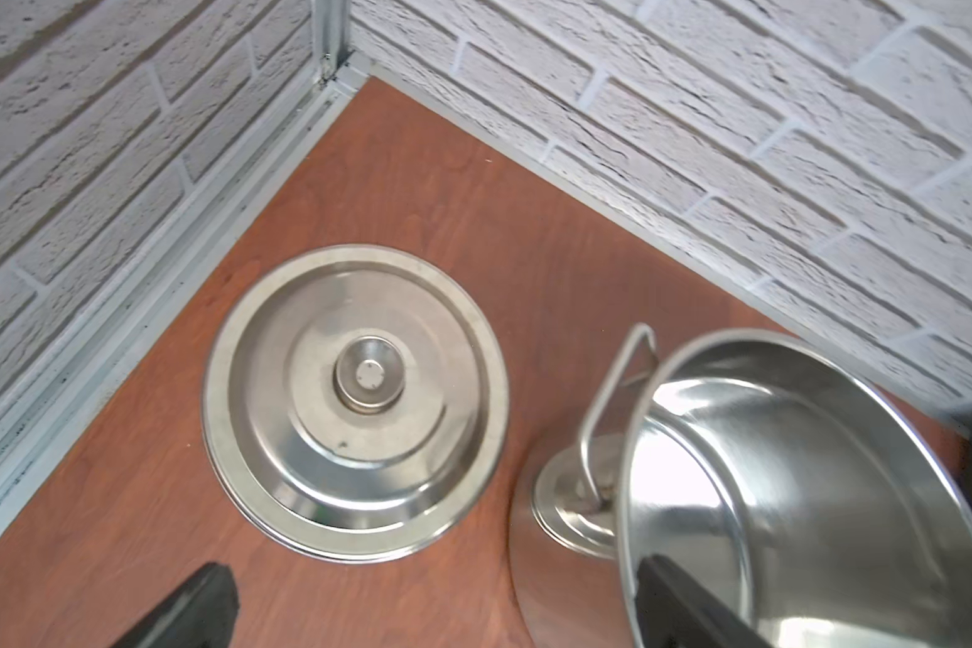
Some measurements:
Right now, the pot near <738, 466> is 38 centimetres from the gripper tips.
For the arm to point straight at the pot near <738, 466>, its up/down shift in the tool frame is 18 centimetres down.
